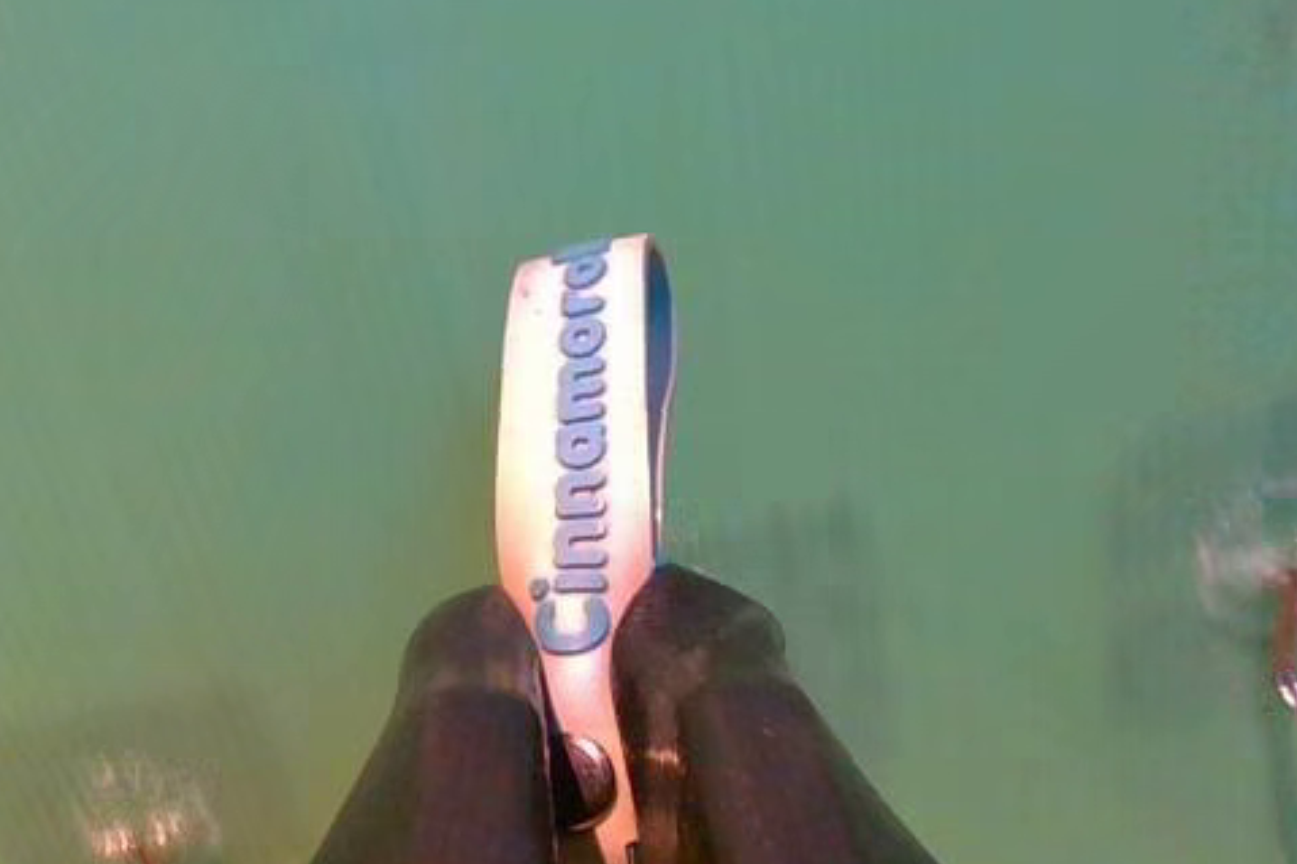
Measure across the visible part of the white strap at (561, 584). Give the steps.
True size: about 1.2 cm
Opposite edges: (502, 581), (638, 589)
Apparent size = sqrt((638 - 502)^2 + (589 - 581)^2) = 136 px
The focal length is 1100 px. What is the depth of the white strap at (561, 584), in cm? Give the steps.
Depth = focal length * true size / apparent size = 1100 * 1.2 / 136 = 9.7 cm
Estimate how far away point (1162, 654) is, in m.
0.17
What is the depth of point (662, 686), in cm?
8.2
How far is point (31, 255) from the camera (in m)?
0.14
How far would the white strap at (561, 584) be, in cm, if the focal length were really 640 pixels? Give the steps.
Depth = focal length * true size / apparent size = 640 * 1.2 / 136 = 5.6 cm
